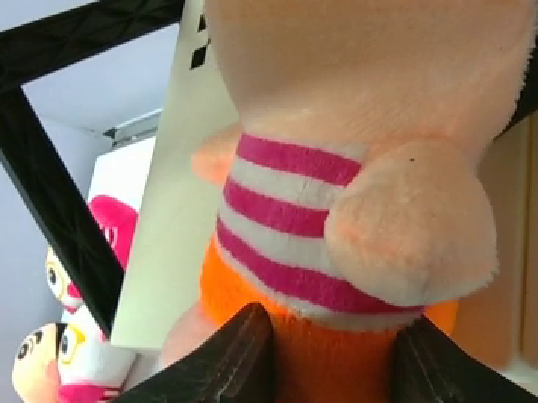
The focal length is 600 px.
For the fingertips to be even with the toy seen at 372,29, the arm must advance 1.2 cm.
With respect to the gripper tips, the lateral displacement of the toy seen at 372,29 is 1.0 cm right.
